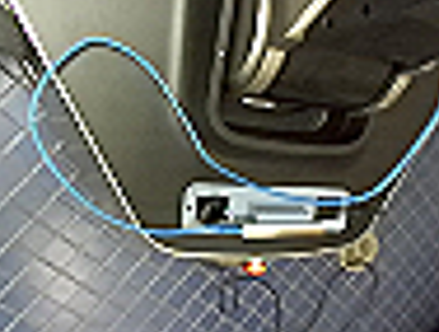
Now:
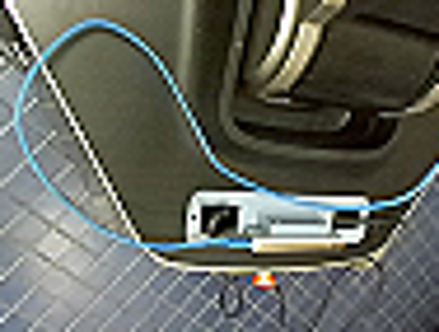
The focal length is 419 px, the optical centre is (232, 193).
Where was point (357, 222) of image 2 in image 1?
[338, 211]
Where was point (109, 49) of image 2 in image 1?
[109, 61]
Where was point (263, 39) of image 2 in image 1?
[241, 49]
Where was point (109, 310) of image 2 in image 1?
[114, 315]
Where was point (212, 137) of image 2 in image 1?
[202, 133]
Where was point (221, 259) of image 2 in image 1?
[214, 245]
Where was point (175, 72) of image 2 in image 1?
[167, 79]
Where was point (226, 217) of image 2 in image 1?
[217, 207]
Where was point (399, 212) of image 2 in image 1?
[376, 203]
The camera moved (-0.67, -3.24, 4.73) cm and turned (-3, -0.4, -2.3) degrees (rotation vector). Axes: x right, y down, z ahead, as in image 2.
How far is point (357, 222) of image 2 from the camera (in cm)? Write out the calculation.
Same point in image 1: (338, 211)
Lens distortion: small
Without the rotation = (338, 211) rotated by (3, 0.4, 2.3) degrees = (341, 193)
Shift in y = 193 - 222 = -29 px
Pixels from centre = 193 - 193 = 0 px
Depth = (focal length * move down - pixels from centre * move ahead) / shift = (419 * (-3.24) - 0 * 4.73) / (-29) = (-1357.56 - 0) / (-29) = -1357.56 / (-29) = 46.8 cm
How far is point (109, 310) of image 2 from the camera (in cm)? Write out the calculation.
Same point in image 1: (114, 315)
Lens distortion: small
Without the rotation = (114, 315) rotated by (3, 0.4, 2.3) degrees = (114, 287)
Shift in y = 287 - 310 = -23 px
Pixels from centre = 287 - 193 = 94 px
Depth = (focal length * move down - pixels from centre * move ahead) / shift = (419 * (-3.24) - 94 * 4.73) / (-23) = (-1357.56 - 444.62) / (-23) = -1802.18 / (-23) = 78.4 cm
